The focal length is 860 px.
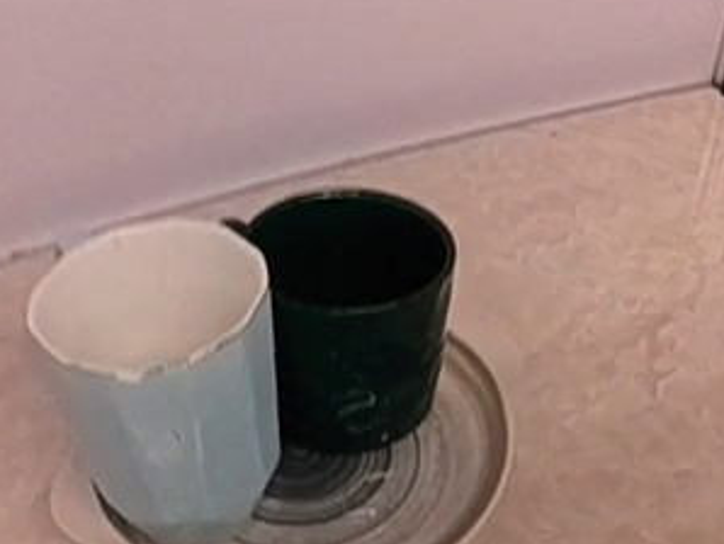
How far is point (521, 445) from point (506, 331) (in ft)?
0.267

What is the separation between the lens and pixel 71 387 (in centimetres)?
26.1

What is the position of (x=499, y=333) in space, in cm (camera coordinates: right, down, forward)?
(7.3, 3.3, 45.2)

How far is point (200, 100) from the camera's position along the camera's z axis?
546 mm

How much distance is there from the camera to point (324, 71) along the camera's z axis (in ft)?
1.895

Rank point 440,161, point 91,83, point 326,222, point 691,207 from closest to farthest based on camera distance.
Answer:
point 326,222, point 91,83, point 691,207, point 440,161

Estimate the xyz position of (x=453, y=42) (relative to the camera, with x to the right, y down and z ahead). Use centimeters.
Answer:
(6.5, -16.9, 61.4)

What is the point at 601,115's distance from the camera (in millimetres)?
667

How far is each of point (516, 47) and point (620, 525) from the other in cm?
40.9

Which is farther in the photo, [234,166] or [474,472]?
[234,166]

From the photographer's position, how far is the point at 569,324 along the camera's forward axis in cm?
45.7

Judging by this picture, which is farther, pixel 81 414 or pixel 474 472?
pixel 474 472

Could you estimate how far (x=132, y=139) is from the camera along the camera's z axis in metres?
0.538

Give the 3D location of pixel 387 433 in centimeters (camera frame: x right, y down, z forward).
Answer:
(1.1, 6.9, 36.4)

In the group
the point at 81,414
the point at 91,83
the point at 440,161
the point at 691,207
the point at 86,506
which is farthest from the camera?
the point at 440,161

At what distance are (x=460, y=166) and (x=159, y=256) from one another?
0.328m

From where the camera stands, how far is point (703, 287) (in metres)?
0.486

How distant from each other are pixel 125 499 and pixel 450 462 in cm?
14.3

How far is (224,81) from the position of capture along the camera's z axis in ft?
1.796

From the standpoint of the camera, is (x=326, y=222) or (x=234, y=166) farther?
(x=234, y=166)

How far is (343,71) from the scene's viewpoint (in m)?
0.585

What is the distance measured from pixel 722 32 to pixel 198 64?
49.6 centimetres

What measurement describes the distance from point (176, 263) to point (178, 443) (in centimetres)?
6.9
